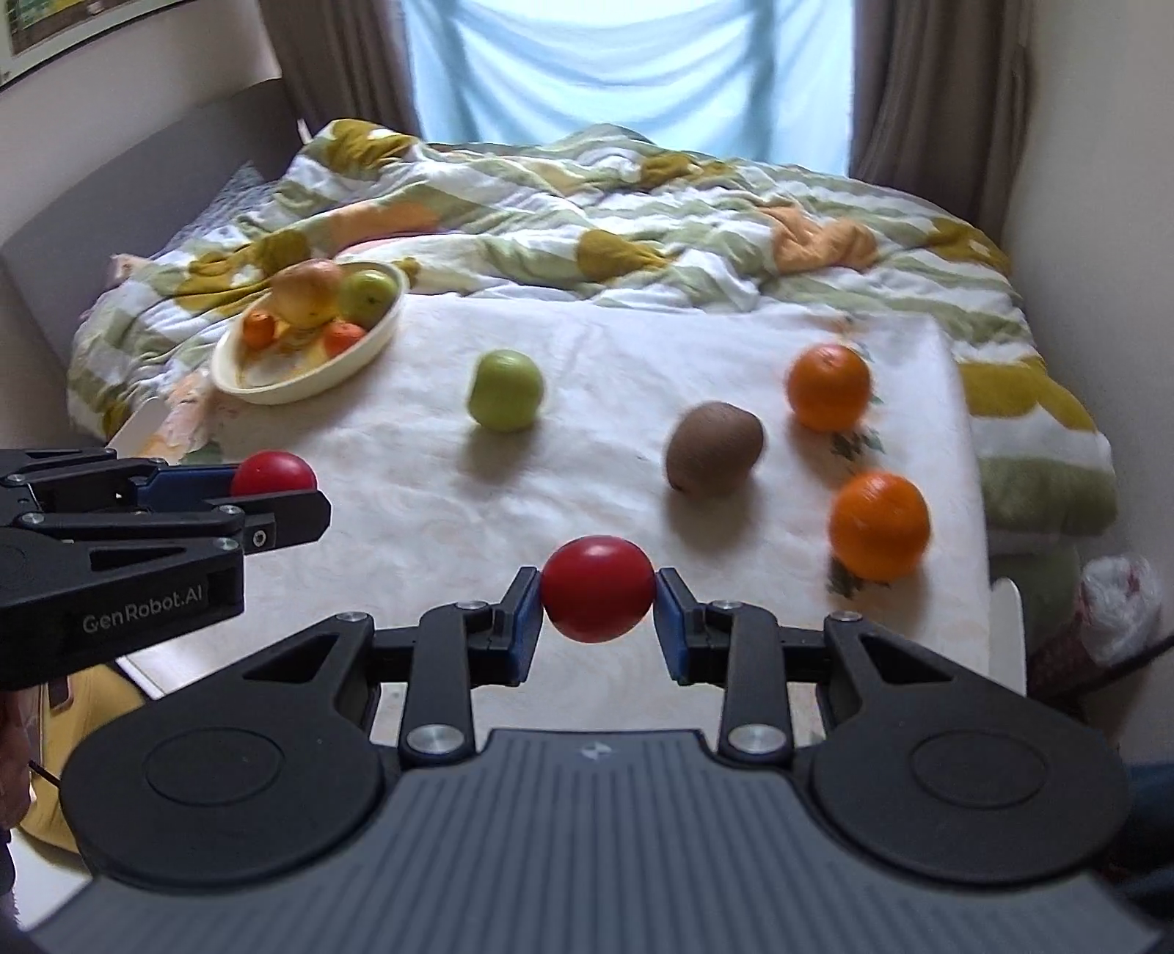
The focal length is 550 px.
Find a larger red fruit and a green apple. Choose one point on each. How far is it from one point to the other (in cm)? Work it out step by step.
Larger red fruit: pixel (596, 588), depth ≈ 12.7 cm
Green apple: pixel (507, 392), depth ≈ 32.8 cm
Offset in the image plane ≈ 8.6 cm
Depth offset = 32.8 - 12.7 = 20.1 cm
Total distance = sqrt(offset in the image plane^2 + depth offset^2) = sqrt(8.6^2 + 20.1^2) = 21.9 cm
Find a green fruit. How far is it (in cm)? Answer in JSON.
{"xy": [368, 293], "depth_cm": 41.0}
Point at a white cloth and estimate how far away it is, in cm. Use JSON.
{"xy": [442, 508], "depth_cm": 31.2}
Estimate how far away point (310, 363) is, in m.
0.418
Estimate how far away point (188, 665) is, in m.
0.241
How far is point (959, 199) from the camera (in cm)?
106.2
